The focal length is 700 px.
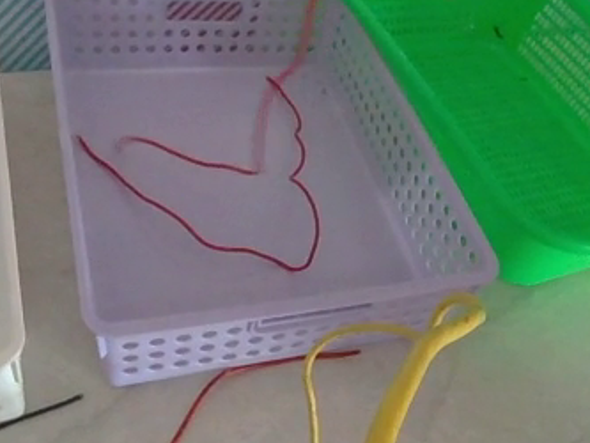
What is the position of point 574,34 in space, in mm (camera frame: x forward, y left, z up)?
(683, -280, 187)

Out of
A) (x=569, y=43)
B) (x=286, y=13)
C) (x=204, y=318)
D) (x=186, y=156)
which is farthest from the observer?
(x=569, y=43)

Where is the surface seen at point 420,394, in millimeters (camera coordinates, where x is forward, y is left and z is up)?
(460, -85, -116)

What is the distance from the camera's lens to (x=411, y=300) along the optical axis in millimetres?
429

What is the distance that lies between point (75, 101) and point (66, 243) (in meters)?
0.15

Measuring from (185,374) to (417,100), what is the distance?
265 mm

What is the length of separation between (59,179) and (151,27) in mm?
162

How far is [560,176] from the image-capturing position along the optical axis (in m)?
0.63

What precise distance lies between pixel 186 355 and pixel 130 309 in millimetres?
66

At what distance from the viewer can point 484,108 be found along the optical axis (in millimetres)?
683

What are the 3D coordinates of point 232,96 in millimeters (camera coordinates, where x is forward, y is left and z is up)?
(629, 54, 110)

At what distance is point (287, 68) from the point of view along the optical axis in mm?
669

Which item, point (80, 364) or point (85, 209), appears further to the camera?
point (85, 209)

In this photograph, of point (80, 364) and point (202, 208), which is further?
point (202, 208)

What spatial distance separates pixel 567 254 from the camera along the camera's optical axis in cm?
45.2

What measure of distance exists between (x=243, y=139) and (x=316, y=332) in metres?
0.22

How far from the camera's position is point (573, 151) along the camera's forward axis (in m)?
0.66

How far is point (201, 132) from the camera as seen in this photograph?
0.59m

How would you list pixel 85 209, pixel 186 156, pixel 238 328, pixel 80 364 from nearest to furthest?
pixel 238 328, pixel 80 364, pixel 85 209, pixel 186 156

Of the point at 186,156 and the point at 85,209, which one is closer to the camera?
the point at 85,209

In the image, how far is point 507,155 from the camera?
63.9 centimetres

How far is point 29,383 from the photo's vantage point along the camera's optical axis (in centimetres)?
42.1

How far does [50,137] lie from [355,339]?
11.42 inches
